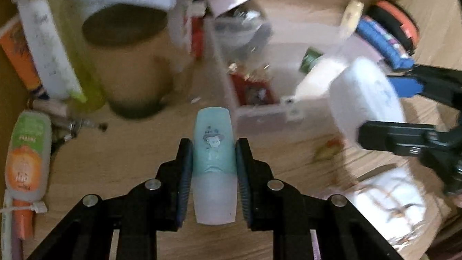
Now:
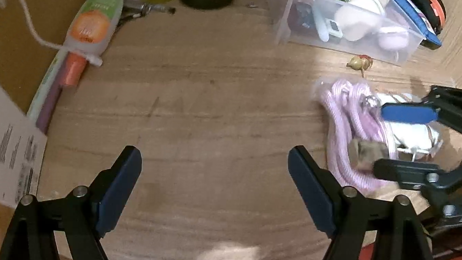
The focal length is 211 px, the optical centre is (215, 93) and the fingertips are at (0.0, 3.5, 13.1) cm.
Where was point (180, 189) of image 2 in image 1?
out of view
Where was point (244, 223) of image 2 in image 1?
out of view
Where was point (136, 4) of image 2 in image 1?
[65, 122]
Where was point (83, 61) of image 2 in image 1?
[29, 212]
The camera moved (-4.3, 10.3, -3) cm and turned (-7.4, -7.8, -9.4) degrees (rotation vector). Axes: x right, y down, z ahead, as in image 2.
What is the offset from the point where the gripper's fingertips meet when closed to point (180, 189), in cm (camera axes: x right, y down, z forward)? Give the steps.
Match in image 1: out of view, so can't triangulate
Depth: about 14.1 cm
Right of the camera: about -2.5 cm
Down from the camera: about 7.1 cm
From the fingertips = (right, down, depth) - fingertips = (-2.5, 7.1, 14.1) - (0.0, 3.5, 13.1) = (-2.5, 3.6, 1.0) cm
Is that point where the fingertips would close? no
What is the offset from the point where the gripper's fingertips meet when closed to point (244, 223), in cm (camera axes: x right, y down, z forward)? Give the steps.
Match in image 1: out of view, so can't triangulate
Depth: about 12.8 cm
Right of the camera: about 2.1 cm
Down from the camera: about 9.3 cm
From the fingertips = (right, down, depth) - fingertips = (2.1, 9.3, 12.8) - (0.0, 3.5, 13.1) = (2.1, 5.8, -0.3) cm
Is that point where the fingertips would close? no
